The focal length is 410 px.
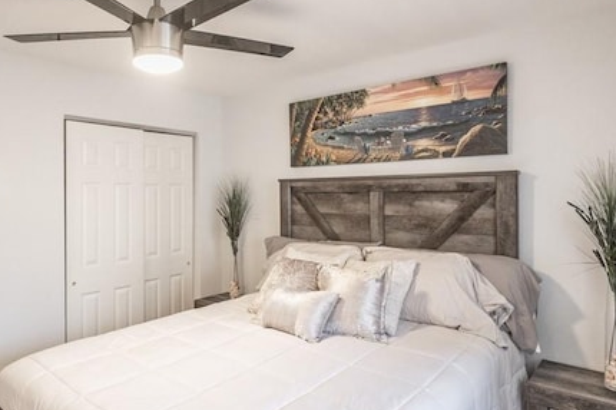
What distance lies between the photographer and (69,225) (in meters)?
2.97

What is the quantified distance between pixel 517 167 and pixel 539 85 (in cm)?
49

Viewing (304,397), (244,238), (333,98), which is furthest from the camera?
(244,238)

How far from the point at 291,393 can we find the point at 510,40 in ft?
8.00

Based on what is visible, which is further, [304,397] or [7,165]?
[7,165]

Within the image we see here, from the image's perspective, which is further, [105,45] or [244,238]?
[244,238]

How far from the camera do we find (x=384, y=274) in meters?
2.42

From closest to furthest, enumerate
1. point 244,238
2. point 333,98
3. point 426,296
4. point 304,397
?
point 304,397, point 426,296, point 333,98, point 244,238

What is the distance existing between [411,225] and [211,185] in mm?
2063

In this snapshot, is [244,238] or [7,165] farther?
[244,238]

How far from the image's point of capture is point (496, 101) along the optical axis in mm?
2737

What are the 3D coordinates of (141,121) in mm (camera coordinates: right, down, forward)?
(-1466, -733, 3447)

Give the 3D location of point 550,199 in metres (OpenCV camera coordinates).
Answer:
(1.40, -0.03, 2.60)

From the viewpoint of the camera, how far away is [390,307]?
2338 millimetres

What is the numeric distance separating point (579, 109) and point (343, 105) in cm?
152

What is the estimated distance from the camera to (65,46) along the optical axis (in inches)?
101

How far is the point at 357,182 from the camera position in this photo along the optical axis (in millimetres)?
3240

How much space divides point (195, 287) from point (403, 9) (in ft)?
9.94

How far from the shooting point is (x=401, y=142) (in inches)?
122

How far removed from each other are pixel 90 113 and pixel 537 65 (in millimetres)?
3108

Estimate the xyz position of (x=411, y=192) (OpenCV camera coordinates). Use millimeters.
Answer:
(716, -90, 3033)

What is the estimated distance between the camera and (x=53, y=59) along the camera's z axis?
2806 mm

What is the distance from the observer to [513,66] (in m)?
2.70
